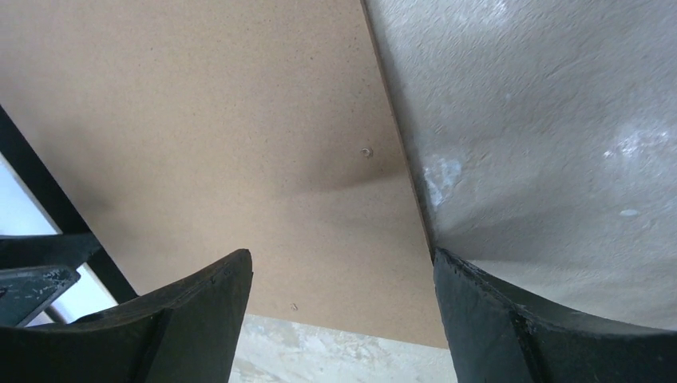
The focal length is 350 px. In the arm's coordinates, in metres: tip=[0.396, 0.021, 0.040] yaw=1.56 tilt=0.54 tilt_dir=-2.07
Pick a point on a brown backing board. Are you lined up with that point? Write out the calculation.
Brown backing board: at (198, 109)
Where the gripper would land: (360, 231)
Error right in the picture ≈ -0.087 m
Error up in the picture ≈ 0.047 m
Picture right, in the arm's axes = (cos(yaw), sin(yaw)) = (cos(1.56), sin(1.56)) = (0.011, 1.000)
Picture up, in the arm's axes = (-sin(yaw), cos(yaw)) = (-1.000, 0.011)
Move = error right * picture right + error up * picture up = -0.087 * (0.011, 1.000) + 0.047 * (-1.000, 0.011) = (-0.048, -0.086) m
Goal = tip + move = (0.396, 0.021) + (-0.048, -0.086) = (0.348, -0.065) m
Distance to move = sqrt((-0.048)^2 + (-0.086)^2) = 0.098 m
Lined up (within 0.02 m)? 0.098 >= 0.02, so no
